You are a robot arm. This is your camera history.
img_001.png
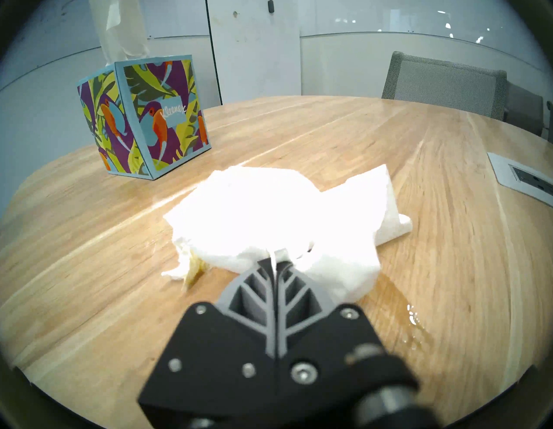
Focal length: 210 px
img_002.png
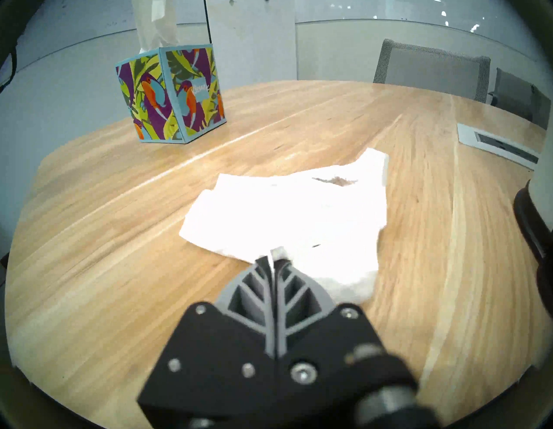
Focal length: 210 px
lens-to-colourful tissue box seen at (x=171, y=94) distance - 0.255 metres.
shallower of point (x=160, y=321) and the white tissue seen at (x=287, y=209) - Point (x=160, y=321).
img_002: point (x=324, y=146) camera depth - 0.255 metres.
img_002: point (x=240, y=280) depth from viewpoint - 0.093 metres.
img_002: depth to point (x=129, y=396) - 0.069 metres.
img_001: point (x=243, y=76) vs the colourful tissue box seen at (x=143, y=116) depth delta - 1.655 metres.
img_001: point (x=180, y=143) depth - 0.257 metres.
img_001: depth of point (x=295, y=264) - 0.117 metres.
